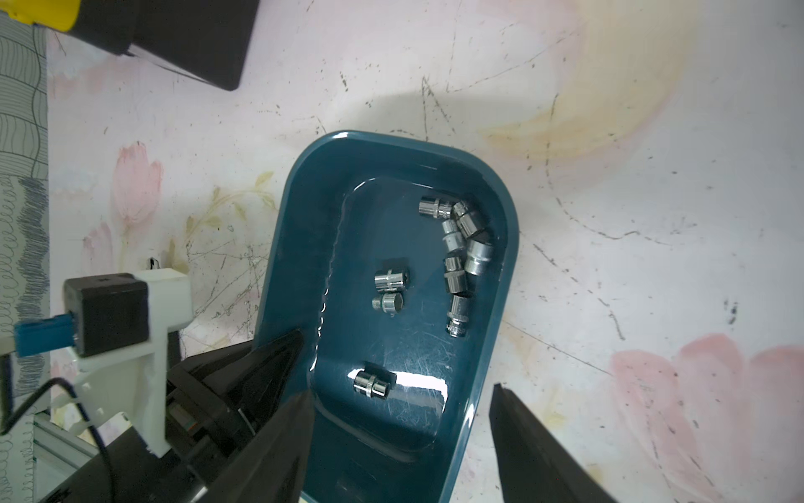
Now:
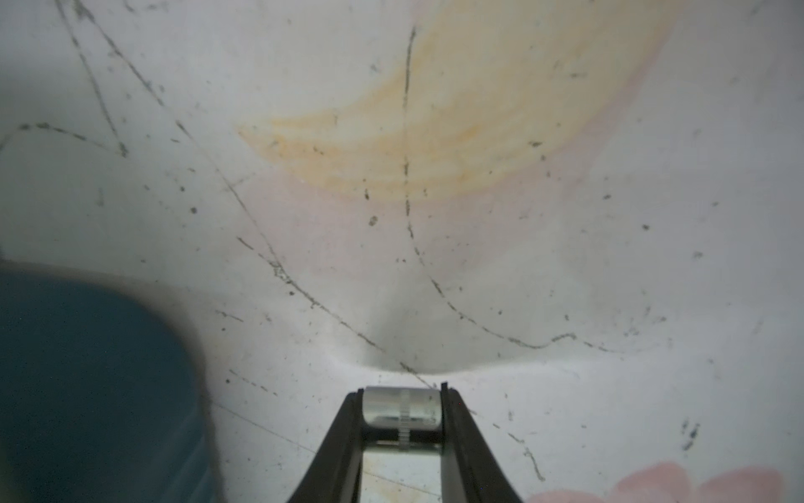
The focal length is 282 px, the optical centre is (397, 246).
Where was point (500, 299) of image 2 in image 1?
[593, 209]
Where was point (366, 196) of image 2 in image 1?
[527, 157]
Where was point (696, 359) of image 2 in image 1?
[722, 252]
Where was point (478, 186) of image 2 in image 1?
[582, 153]
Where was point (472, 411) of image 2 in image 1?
[574, 279]
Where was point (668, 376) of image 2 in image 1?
[705, 263]
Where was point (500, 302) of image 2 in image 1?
[593, 210]
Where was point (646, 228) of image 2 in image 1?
[674, 173]
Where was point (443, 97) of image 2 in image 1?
[568, 117]
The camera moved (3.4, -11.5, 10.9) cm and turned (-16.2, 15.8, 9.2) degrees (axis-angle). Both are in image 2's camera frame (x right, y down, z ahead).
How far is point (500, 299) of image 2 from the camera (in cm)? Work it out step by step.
Same point in image 1: (593, 209)
Lens distortion: small
Corrected for the turn = (593, 209) rotated by (16.2, -15.8, -9.2) degrees = (492, 109)
Shift in y = 109 − 299 = -190 px
Pixels from centre = 109 − 246 = -137 px
Depth = (focal length × move down − pixels from centre × move ahead) ÷ shift = (282 × (-11.5) − (-137) × 10.9) ÷ (-190) = (-3243 − (-1493.3)) ÷ (-190) = -1749.7 ÷ (-190) = 9.2 cm
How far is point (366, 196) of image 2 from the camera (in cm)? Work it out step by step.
Same point in image 1: (527, 157)
Lens distortion: small
Corrected for the turn = (527, 157) rotated by (16.2, -15.8, -9.2) degrees = (430, 54)
Shift in y = 54 − 196 = -142 px
Pixels from centre = 54 − 246 = -192 px
Depth = (focal length × move down − pixels from centre × move ahead) ÷ shift = (282 × (-11.5) − (-192) × 10.9) ÷ (-142) = (-3243 − (-2092.8)) ÷ (-142) = -1150.2 ÷ (-142) = 8.1 cm
